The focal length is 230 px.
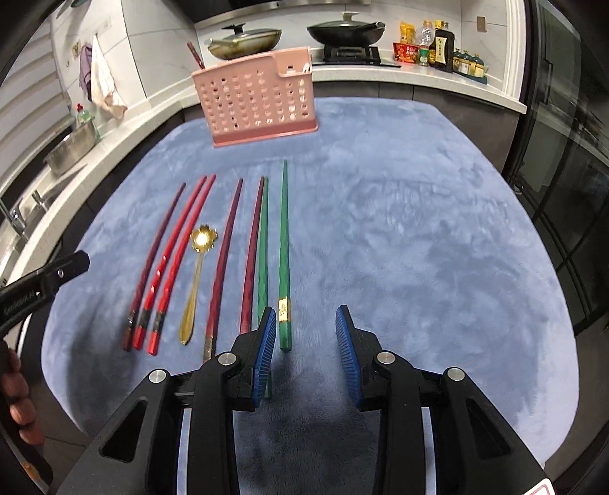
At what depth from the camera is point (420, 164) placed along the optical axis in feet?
0.881

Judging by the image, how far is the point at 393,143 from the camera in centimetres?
30.7

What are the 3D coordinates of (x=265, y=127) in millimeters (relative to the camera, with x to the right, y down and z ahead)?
(-65, -208, 337)

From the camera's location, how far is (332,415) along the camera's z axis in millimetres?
123

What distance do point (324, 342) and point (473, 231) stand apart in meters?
0.183

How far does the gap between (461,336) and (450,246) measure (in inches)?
3.37

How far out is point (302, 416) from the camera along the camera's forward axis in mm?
125

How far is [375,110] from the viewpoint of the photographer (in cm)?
40.2

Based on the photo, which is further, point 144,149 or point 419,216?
point 144,149

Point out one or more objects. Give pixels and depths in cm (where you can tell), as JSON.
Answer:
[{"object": "wok", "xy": [344, 30]}, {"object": "blue mat", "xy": [418, 229], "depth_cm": 20.4}, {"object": "gold spoon", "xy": [196, 274], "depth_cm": 20.3}, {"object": "pink slotted utensil holder", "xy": [258, 104], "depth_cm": 30.5}]

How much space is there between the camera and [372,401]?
64 mm

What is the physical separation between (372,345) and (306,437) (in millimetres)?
86

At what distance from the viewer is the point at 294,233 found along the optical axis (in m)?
0.219

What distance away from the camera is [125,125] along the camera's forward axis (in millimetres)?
574

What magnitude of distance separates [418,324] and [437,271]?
2.01 inches

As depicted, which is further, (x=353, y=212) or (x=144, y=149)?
(x=144, y=149)

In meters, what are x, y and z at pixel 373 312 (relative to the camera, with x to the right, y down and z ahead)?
(0.049, 0.040, 0.163)

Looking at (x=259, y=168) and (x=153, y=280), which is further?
(x=259, y=168)
